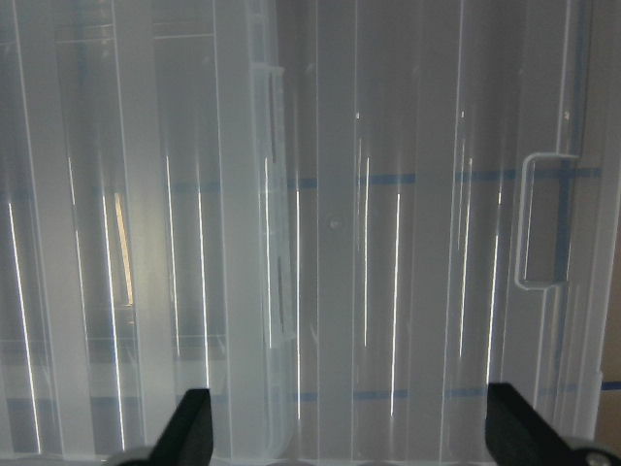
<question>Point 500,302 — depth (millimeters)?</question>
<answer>About 309mm</answer>
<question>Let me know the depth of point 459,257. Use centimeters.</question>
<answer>About 30.6cm</answer>
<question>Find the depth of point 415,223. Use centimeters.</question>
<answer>About 30.3cm</answer>
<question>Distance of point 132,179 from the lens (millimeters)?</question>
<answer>About 291mm</answer>
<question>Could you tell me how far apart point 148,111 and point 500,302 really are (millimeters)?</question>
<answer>About 264mm</answer>
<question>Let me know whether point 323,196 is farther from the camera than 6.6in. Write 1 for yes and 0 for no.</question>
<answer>1</answer>
